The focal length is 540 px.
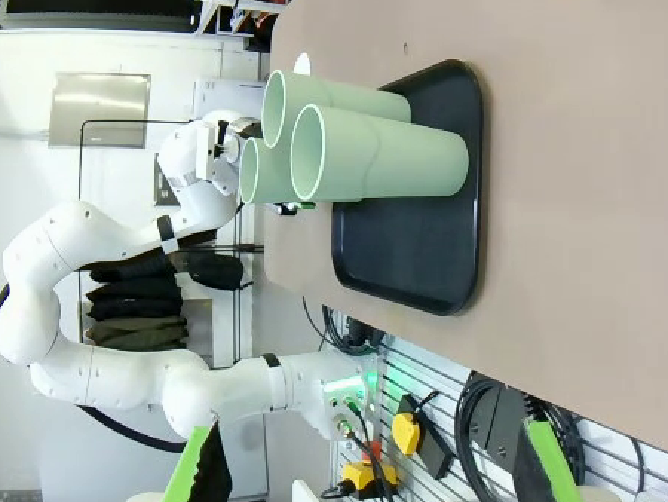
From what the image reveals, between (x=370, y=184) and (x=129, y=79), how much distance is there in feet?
13.77

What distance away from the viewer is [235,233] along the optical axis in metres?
4.40

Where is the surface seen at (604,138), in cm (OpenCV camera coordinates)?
(20.1, -8.7, 36.2)

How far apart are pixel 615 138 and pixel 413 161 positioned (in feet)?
0.62

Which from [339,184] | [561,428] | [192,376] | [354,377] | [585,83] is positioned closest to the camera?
[585,83]

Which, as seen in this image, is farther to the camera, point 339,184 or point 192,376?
point 192,376

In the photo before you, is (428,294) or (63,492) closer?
(428,294)

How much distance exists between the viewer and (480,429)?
0.70 m

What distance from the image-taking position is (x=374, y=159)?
0.47 metres

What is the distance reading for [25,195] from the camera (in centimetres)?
385.7

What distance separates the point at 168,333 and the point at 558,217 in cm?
392.7

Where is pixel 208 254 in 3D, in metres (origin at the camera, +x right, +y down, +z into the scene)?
(-0.986, 0.023, 4.155)

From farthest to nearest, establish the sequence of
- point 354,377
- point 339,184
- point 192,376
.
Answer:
point 354,377
point 192,376
point 339,184

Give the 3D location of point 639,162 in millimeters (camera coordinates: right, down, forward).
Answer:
(213, -65, 333)

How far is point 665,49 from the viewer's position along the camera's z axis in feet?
1.00

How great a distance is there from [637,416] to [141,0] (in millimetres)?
4762

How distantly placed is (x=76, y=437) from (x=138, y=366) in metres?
3.66

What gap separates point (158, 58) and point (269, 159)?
405.6cm

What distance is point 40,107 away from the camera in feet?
12.62

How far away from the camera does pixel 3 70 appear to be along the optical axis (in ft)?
12.18

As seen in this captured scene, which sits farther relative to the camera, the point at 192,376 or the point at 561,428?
the point at 192,376

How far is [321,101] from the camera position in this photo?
561 millimetres

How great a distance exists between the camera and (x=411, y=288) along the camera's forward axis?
2.023ft
